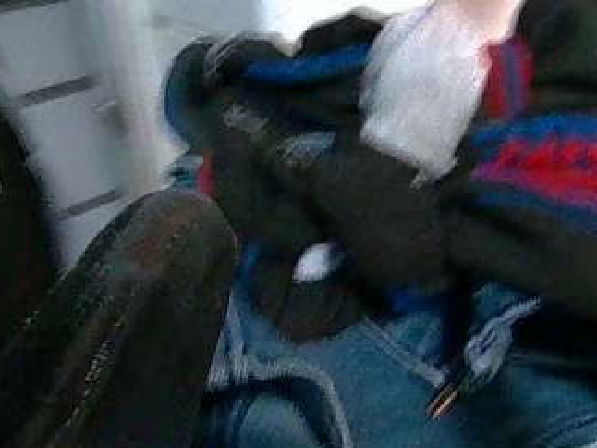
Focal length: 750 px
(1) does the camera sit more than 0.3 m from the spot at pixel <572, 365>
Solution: nope
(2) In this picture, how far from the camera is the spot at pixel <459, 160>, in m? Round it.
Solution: 0.21 m
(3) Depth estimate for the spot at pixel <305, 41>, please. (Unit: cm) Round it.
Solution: 27 cm
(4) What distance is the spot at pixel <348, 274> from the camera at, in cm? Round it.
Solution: 21 cm
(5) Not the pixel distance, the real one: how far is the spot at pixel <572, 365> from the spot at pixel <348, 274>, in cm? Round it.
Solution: 7 cm
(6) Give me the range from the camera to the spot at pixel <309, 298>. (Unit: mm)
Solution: 211 mm
